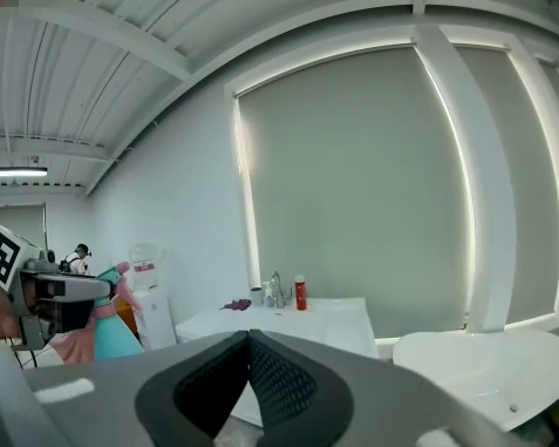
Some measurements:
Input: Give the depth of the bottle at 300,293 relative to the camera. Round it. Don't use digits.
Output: one hundred two centimetres
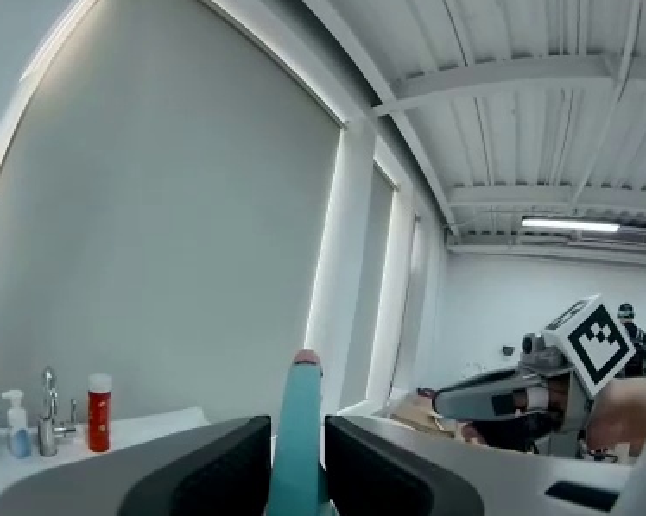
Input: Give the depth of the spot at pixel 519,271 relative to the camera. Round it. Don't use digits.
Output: three hundred fifty-one centimetres
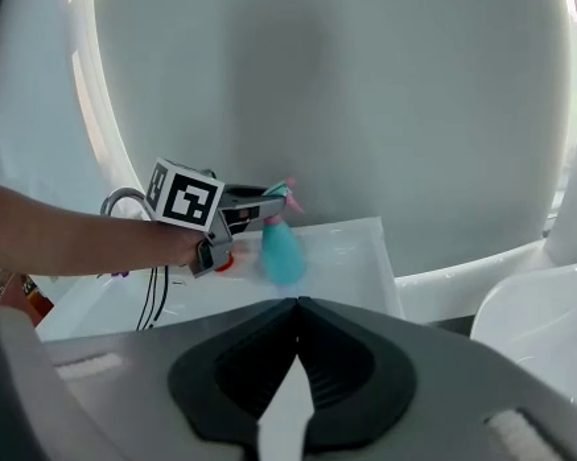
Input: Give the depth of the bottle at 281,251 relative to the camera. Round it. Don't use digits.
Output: thirty-seven centimetres
